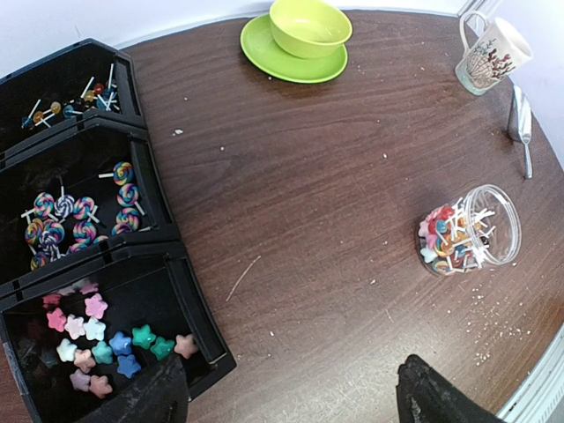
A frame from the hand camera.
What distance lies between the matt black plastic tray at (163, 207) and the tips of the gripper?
20.5 centimeters
